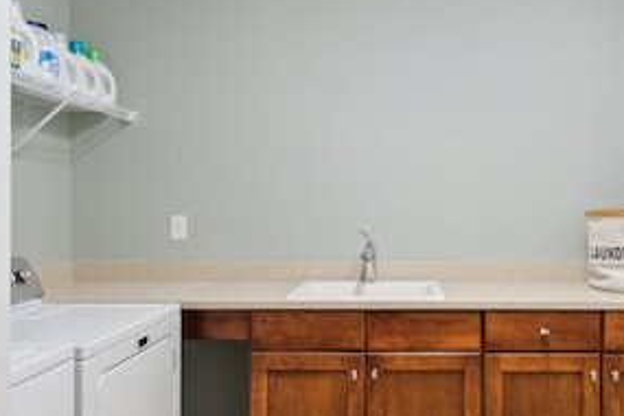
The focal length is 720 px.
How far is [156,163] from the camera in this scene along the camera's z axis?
326 centimetres

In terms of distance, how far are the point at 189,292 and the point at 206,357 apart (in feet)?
1.69

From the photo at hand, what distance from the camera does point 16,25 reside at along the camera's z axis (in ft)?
7.79

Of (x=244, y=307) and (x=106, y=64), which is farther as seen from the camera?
(x=106, y=64)

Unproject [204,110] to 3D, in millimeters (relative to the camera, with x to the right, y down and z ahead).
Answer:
(-456, -424, 3246)

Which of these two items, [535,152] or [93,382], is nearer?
[93,382]

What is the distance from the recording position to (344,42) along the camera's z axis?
10.4 ft

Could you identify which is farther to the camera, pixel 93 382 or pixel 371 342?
pixel 371 342

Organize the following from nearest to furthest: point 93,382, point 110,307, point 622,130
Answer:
point 93,382 → point 110,307 → point 622,130

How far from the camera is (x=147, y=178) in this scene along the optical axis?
3266 mm

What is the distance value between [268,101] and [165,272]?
87 cm

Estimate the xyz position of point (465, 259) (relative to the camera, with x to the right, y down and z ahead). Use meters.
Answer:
(0.67, 0.23, 3.09)

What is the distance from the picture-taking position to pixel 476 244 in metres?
3.08

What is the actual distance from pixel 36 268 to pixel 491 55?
81.1 inches

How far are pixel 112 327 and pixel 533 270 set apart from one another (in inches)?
71.2

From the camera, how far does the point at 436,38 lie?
311 centimetres

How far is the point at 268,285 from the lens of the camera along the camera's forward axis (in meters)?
3.09

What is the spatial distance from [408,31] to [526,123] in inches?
25.6

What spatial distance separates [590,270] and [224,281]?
1560mm

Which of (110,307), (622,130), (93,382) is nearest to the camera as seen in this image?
(93,382)

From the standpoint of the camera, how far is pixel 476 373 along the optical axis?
98.5 inches

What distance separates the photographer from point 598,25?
302 centimetres

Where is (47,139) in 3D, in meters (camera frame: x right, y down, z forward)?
(-1.06, -0.28, 3.08)
